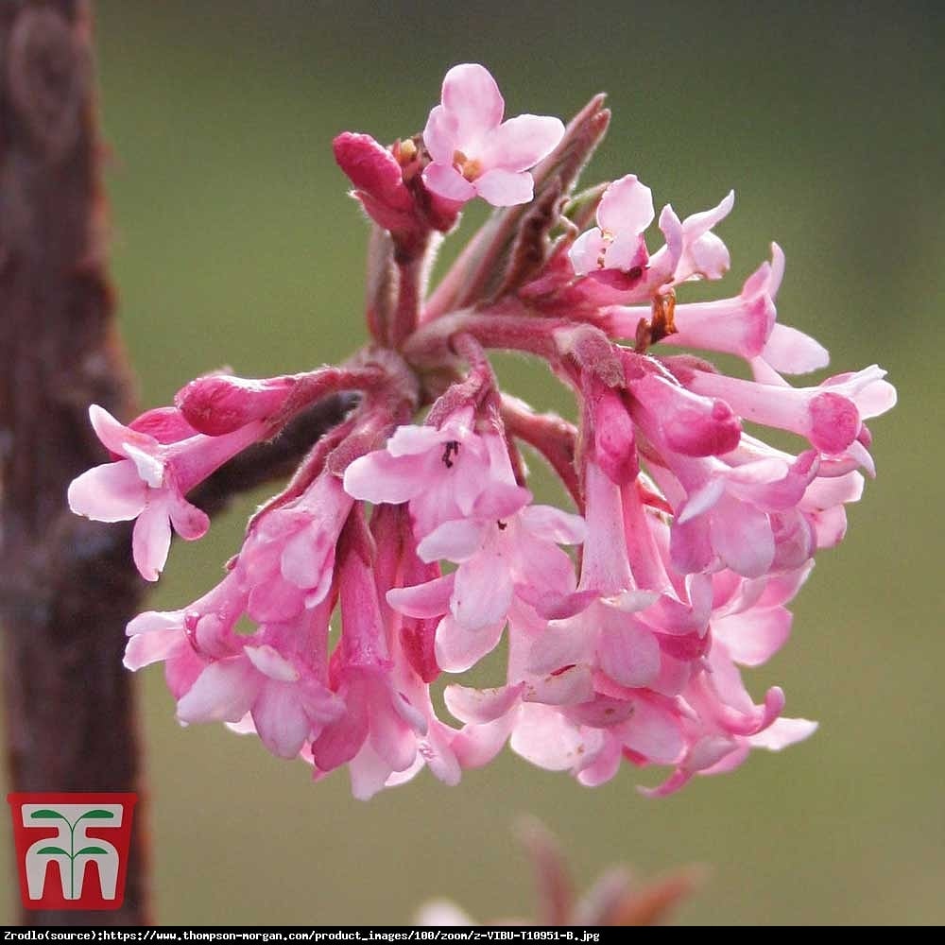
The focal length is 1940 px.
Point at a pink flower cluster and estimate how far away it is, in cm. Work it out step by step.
Position in the image: (466, 502)
Opposite edges: (171, 683), (783, 326)
Apparent span = √((783 - 171)² + (683 - 326)²) = 709 px
Real span ≈ 5.1 cm
Distance from the camera = focal length · real span / apparent span = 1940 · 5.1 / 709 = 14.0 cm
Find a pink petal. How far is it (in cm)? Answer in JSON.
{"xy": [553, 739], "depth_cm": 14.8}
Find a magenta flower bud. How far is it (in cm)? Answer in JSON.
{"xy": [376, 181], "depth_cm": 14.2}
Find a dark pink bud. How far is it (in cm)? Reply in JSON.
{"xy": [231, 402], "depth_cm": 13.9}
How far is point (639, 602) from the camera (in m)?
0.13
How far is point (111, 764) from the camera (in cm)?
17.9
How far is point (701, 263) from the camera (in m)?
0.14
